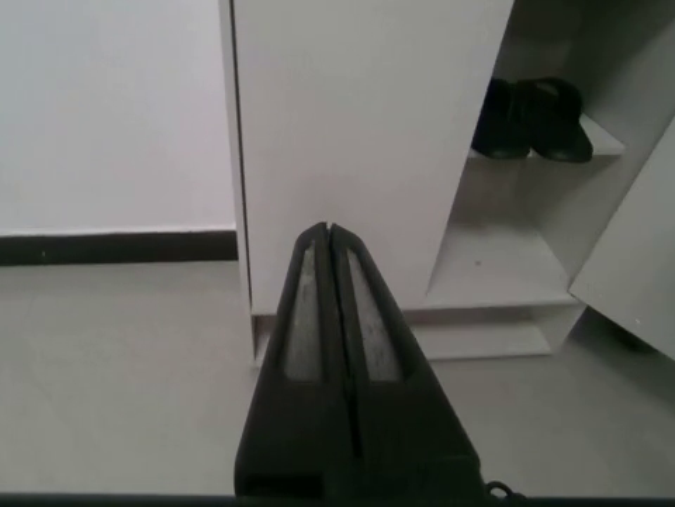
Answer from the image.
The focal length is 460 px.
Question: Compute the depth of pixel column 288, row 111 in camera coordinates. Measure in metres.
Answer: 0.505 m

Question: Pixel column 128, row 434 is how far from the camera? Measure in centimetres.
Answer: 72.3 cm

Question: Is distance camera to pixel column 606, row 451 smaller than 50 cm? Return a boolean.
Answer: False

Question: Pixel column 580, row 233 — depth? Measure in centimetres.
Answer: 81.1 cm

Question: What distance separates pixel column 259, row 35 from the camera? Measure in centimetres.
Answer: 44.7 cm

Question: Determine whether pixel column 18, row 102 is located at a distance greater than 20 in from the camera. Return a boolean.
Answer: True

